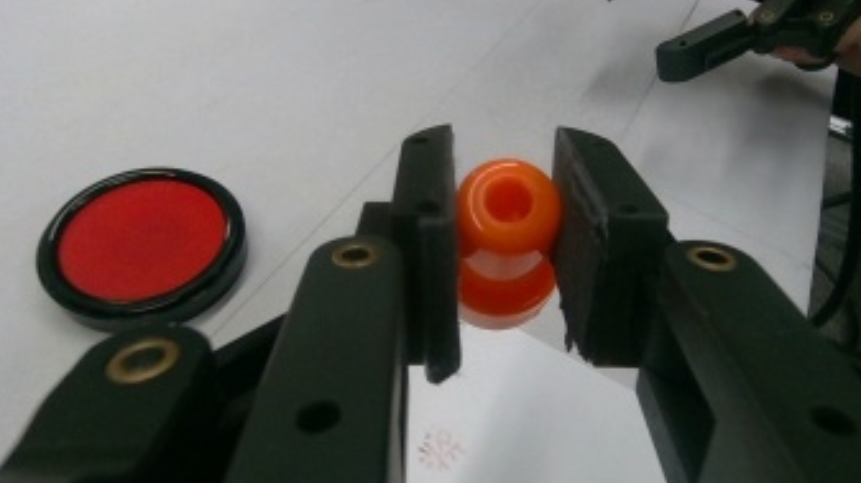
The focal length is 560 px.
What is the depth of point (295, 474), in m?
0.05
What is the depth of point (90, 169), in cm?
23.2
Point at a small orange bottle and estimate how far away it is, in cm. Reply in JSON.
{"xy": [507, 195], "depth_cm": 10.5}
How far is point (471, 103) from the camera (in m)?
0.30
